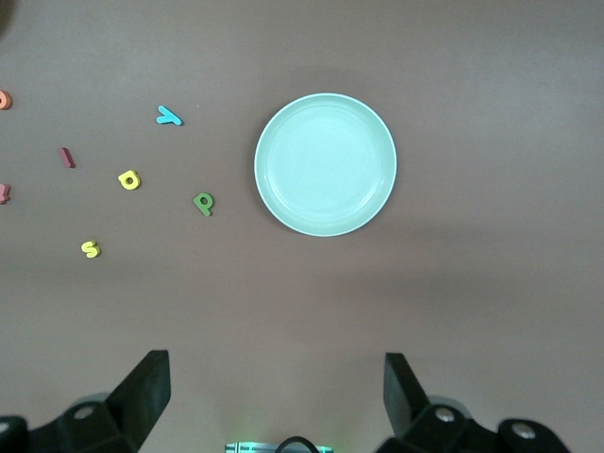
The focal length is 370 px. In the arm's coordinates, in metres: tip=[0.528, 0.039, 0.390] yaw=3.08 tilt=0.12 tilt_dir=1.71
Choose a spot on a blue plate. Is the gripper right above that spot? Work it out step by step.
Blue plate: pixel (326, 153)
Spot straight below the gripper: (287, 209)
Gap right in the image ≈ 0.056 m
Gap up in the image ≈ 0.079 m
Image right, in the arm's axes = (cos(yaw), sin(yaw)) = (cos(3.08), sin(3.08)) = (-0.998, 0.062)
Image up, in the arm's axes = (-sin(yaw), cos(yaw)) = (-0.062, -0.998)
Move = gap right × image right + gap up × image up = 0.056 × (-0.998, 0.062) + 0.079 × (-0.062, -0.998) = (-0.061, -0.075) m
Goal = tip + move = (0.528, 0.039) + (-0.061, -0.075) = (0.467, -0.036) m
Distance to move = √((-0.061)² + (-0.075)²) = 0.097 m
Lined up (within 0.02 m)? 0.097 ≥ 0.02, so no
